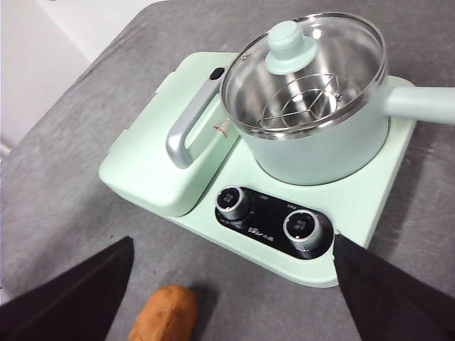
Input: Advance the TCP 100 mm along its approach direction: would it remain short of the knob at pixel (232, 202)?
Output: Yes
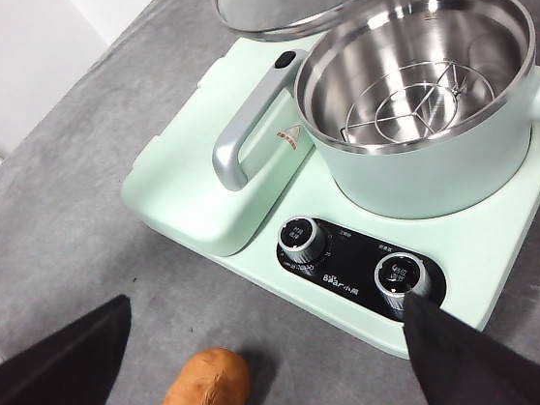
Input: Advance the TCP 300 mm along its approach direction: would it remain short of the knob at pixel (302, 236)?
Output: No
